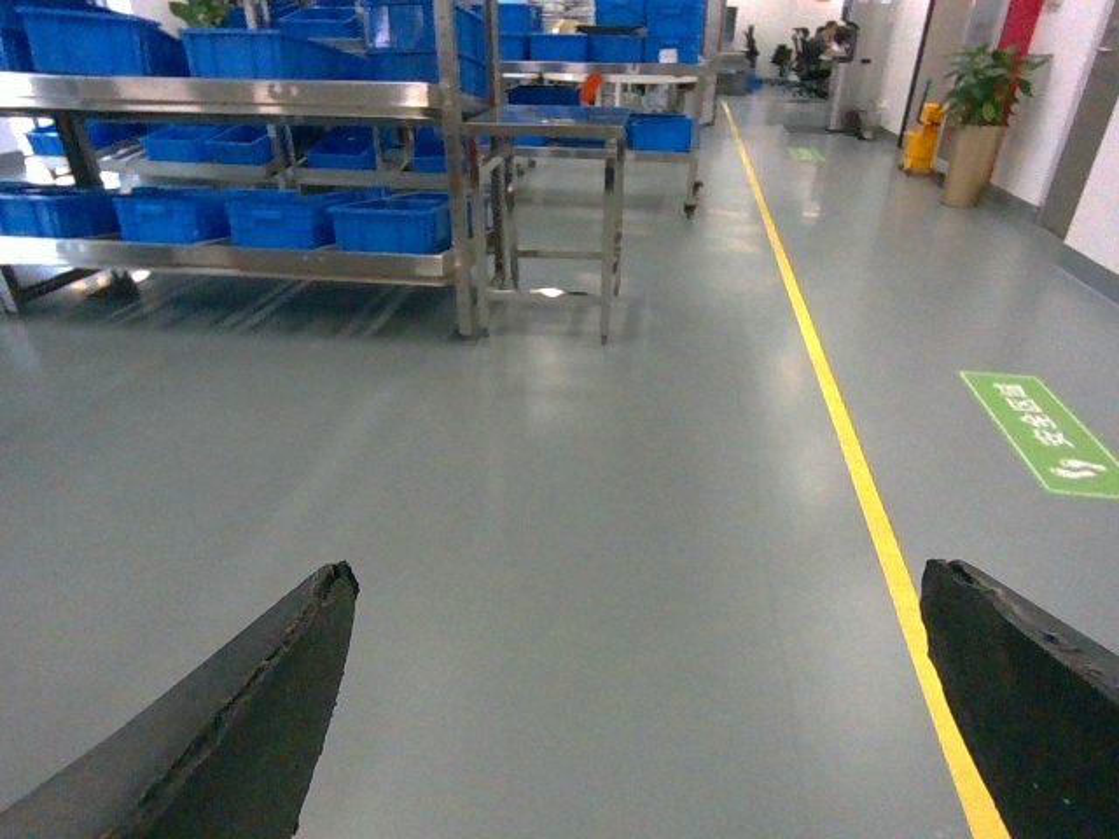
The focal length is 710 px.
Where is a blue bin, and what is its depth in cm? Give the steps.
Position in the image: (387, 226)
Edge pixels: (334, 225), (450, 225)
Size in the image = 450 - 334 = 116 px
Physical size ≈ 39.7 cm
Distance = focal length × physical size / size in the image = 710 × 39.7 / 116 = 243.0 cm
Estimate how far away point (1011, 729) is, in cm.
8.4
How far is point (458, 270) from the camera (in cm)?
254.8
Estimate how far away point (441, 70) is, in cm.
221.5
